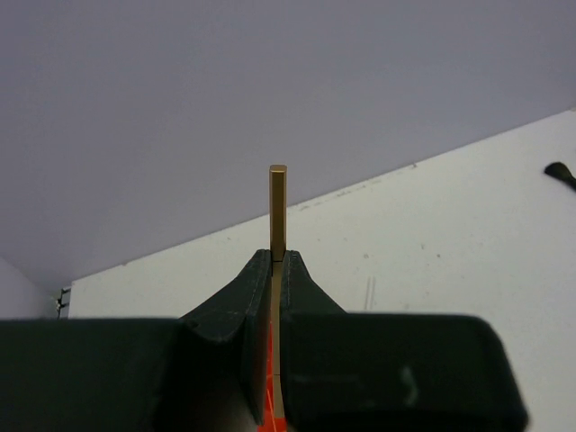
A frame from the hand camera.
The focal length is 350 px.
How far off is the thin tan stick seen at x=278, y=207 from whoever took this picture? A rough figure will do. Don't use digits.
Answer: one hundred thirty-five millimetres
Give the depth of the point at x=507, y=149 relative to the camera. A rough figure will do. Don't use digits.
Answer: six hundred seventy-nine millimetres
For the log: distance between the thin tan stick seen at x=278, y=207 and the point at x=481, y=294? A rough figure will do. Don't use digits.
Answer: four hundred forty-six millimetres
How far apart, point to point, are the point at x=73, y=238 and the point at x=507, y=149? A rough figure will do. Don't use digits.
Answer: seven hundred ninety-one millimetres
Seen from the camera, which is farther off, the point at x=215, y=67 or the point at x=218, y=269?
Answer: the point at x=218, y=269
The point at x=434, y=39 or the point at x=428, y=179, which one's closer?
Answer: the point at x=434, y=39
